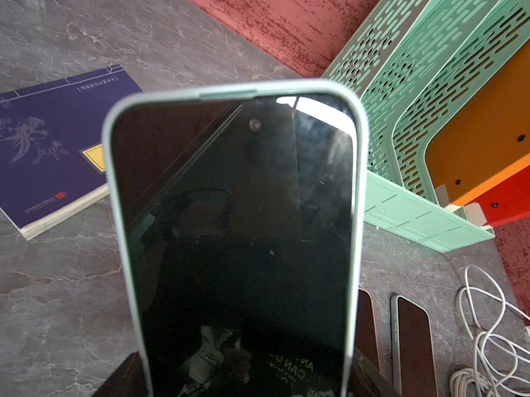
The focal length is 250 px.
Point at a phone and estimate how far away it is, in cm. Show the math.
Pixel: (235, 165)
Opposite edges: (123, 263), (359, 261)
Size in the image = sqrt((359 - 123)^2 + (263 - 261)^2) = 236 px
Real size: about 7.6 cm
Distance = focal length * real size / size in the image = 250 * 7.6 / 236 = 8.1 cm
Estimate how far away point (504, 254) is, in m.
0.686
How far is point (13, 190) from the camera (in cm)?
20.8
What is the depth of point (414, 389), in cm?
33.1
